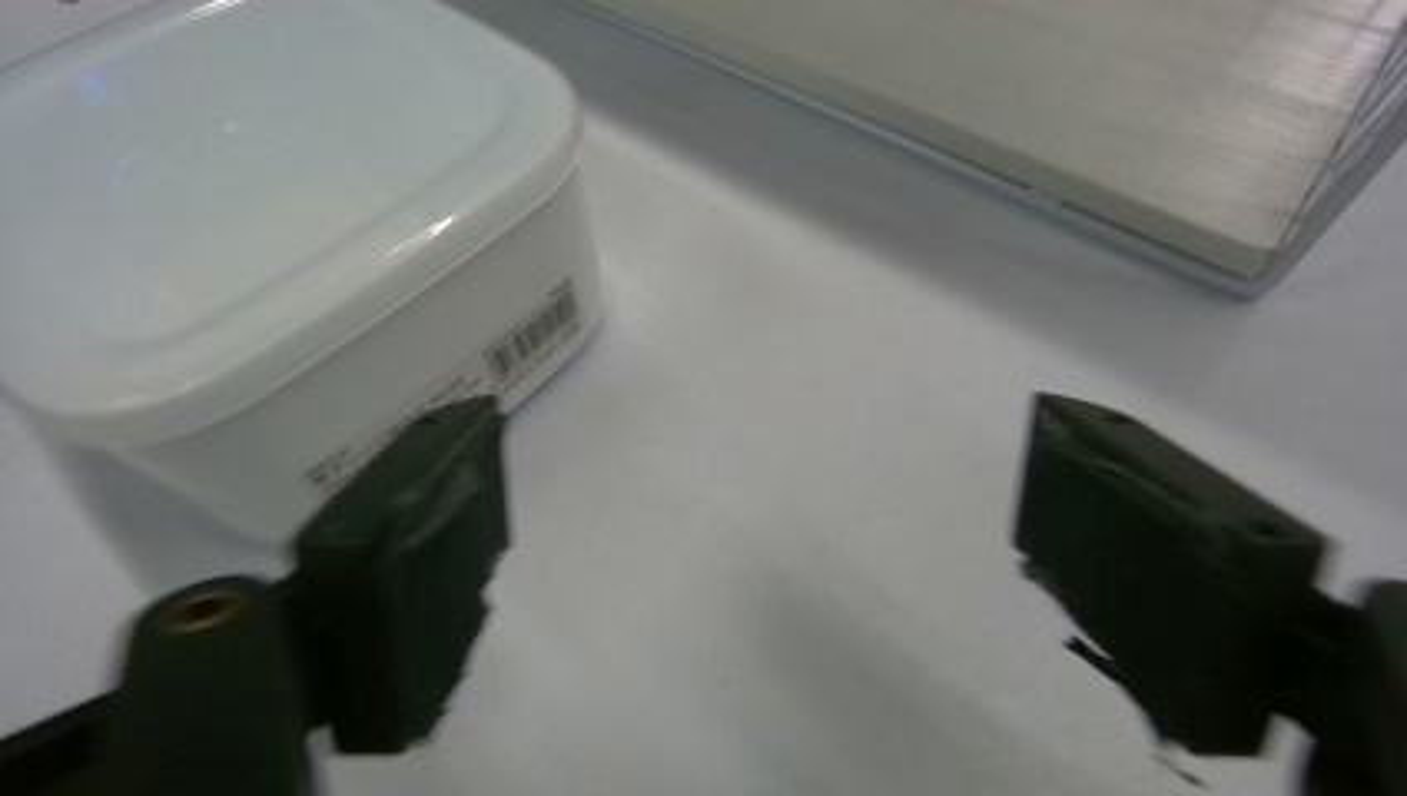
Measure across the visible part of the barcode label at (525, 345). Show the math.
Physical size ≈ 2.6 cm
Endpoints: (495, 373), (576, 300)
Size in the image = √((576 − 495)² + (373 − 300)²) = 109 px
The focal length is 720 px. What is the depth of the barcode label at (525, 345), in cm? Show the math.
Depth = focal length × physical size / size in the image = 720 × 2.6 / 109 = 17.2 cm
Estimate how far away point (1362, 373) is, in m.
0.170
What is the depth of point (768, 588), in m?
0.151
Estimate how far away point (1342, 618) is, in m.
0.063
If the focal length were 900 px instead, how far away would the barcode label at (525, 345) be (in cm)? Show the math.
Depth = focal length × physical size / size in the image = 900 × 2.6 / 109 = 21.5 cm
